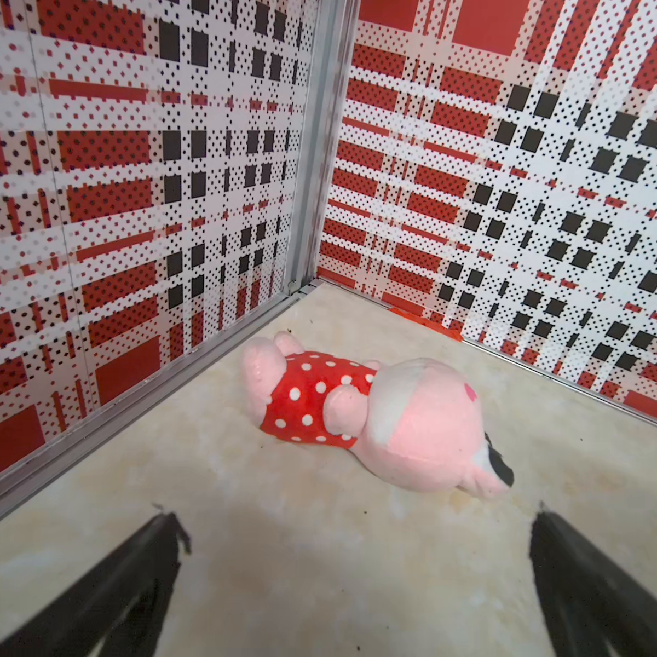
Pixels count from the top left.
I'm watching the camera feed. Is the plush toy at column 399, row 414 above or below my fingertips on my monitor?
The plush toy at column 399, row 414 appears above the fingertips in the photo.
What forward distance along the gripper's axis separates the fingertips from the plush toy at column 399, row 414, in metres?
Around 0.132 metres forward.
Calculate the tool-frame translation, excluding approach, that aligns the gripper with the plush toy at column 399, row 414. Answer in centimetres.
Move 3.2 centimetres to the right and 7.1 centimetres down.
